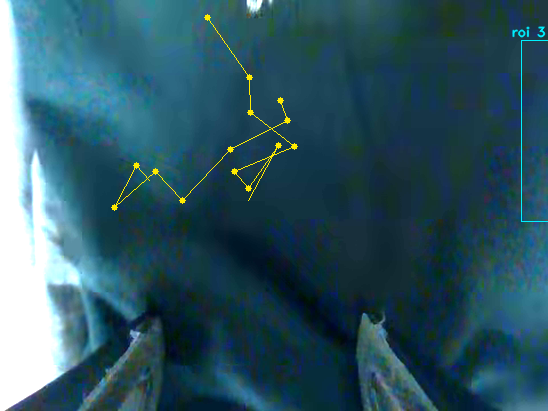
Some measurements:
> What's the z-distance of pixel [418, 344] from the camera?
around 12.9 cm
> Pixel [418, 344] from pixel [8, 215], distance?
around 18.7 cm
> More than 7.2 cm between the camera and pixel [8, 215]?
yes
